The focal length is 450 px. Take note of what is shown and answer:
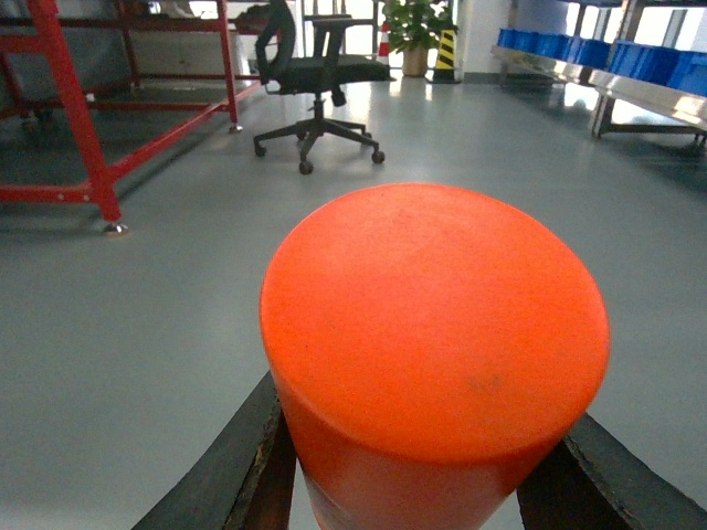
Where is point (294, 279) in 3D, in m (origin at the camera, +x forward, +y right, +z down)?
(0.063, -0.010, 0.001)

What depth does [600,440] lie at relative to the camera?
0.233ft

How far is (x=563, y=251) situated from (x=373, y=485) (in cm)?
4.5

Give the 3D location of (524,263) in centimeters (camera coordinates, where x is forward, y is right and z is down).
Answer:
(6.4, 2.3, -0.2)

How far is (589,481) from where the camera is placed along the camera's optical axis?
0.215 feet

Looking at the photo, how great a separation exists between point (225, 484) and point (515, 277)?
5.1 cm

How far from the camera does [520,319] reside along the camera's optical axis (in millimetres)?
62

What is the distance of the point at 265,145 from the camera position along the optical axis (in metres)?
2.344

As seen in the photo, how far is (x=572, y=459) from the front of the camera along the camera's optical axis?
0.068 metres

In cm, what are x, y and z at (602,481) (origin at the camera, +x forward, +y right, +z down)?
(6.5, 3.5, 3.1)

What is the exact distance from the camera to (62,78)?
1.171m

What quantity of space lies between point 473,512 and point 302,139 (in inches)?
99.13

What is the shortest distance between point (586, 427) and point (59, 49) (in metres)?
1.472

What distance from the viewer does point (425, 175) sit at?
1989mm

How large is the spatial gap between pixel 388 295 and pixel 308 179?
1892 millimetres

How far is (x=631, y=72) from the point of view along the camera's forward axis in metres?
2.059

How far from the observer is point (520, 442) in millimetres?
57
